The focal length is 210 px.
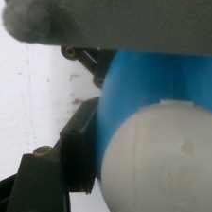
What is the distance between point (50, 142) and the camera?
281 mm

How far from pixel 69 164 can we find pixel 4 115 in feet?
0.802

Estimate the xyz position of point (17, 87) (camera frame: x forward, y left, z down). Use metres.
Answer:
(0.286, 0.113, -0.024)

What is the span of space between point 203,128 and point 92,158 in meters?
0.044

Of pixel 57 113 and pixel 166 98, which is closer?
pixel 166 98

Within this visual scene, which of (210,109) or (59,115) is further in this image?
(59,115)

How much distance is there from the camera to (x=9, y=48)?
28.5 cm

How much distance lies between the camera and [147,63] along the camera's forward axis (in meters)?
0.073

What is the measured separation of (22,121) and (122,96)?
24.3 centimetres

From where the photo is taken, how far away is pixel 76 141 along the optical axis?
0.075 m

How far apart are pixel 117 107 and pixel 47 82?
22.0 centimetres

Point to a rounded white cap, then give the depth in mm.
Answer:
(175, 162), 54 mm

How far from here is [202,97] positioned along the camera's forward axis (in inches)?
2.64

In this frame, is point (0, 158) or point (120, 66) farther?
point (0, 158)

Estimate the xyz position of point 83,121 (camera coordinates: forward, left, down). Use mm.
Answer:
(81, 8, 6)

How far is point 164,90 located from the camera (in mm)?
69

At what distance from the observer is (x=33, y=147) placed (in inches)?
11.29

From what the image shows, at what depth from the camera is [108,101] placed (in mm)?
79
